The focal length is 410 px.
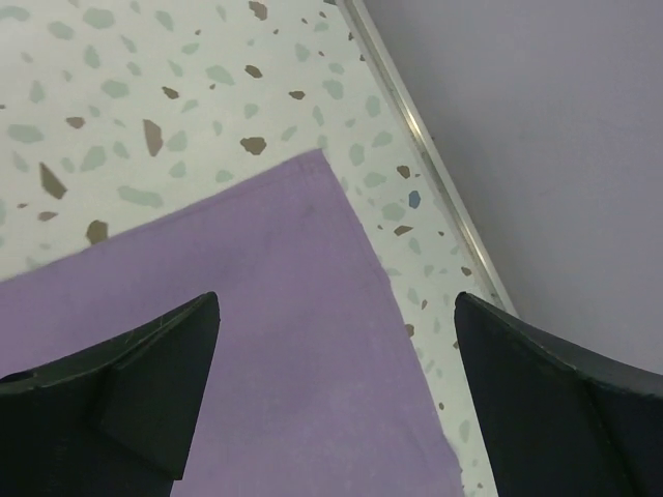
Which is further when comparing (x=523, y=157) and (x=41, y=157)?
(x=523, y=157)

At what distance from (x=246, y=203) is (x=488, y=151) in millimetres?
216

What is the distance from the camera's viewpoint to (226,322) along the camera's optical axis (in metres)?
0.31

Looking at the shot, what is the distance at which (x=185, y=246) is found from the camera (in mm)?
305

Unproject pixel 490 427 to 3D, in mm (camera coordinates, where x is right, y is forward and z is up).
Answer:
(43, 115, -49)

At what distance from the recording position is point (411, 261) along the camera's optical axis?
0.36m

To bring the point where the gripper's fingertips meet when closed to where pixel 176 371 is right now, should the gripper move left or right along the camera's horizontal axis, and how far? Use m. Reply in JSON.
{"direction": "left", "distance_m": 0.043}

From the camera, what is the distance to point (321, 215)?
338 mm

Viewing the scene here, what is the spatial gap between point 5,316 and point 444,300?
0.34 meters

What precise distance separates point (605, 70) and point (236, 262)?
0.28 m

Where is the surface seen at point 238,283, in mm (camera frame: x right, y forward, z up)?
(-79, 317, -22)

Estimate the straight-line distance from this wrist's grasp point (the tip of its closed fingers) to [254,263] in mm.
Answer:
184

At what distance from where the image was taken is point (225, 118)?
0.32 m

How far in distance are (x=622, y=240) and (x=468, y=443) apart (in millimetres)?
224

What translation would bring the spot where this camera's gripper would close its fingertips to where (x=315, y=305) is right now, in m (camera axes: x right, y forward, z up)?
(-0.019, 0.187, -0.024)

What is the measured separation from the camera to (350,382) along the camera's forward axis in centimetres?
34.5

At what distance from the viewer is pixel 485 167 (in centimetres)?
37.5

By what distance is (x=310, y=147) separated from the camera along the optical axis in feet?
1.10

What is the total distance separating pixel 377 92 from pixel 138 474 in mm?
336

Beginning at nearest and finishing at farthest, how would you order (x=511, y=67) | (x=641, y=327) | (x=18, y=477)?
(x=18, y=477)
(x=511, y=67)
(x=641, y=327)

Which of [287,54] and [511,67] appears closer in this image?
[511,67]

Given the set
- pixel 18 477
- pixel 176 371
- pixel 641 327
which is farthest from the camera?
pixel 641 327

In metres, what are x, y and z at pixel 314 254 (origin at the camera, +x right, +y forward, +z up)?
(-0.021, 0.336, 0.001)

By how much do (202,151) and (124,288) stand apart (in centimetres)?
11.6

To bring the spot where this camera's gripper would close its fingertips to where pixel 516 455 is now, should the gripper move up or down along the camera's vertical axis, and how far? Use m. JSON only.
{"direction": "down", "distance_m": 0.031}

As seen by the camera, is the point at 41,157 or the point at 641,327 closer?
the point at 41,157

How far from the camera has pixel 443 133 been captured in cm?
39.6
